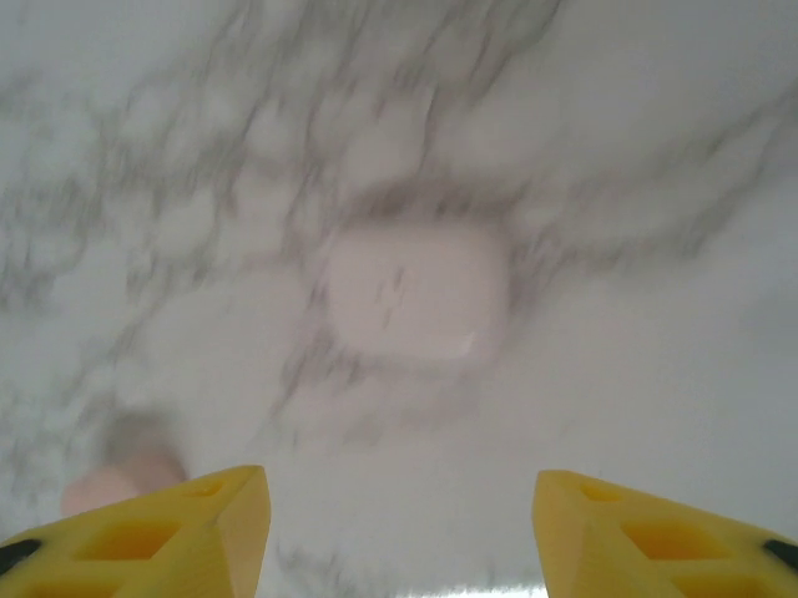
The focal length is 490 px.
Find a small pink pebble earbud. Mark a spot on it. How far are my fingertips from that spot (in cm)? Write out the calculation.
Where the fingertips would meet: pixel (406, 484), depth ≈ 9.4 cm
Small pink pebble earbud: pixel (147, 472), depth ≈ 21.3 cm
Forward = object depth - fingertip depth = 21.3 - 9.4 = 11.9 cm
Right of the fingertips ≈ -11.3 cm
Down from the fingertips ≈ 4.1 cm
Straight-line distance = √(forward² + right² + down²) = √(11.9² + (-11.3)² + 4.1²) = 16.9 cm
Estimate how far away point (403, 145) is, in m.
0.16
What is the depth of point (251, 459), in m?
0.21
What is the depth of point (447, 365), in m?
0.17
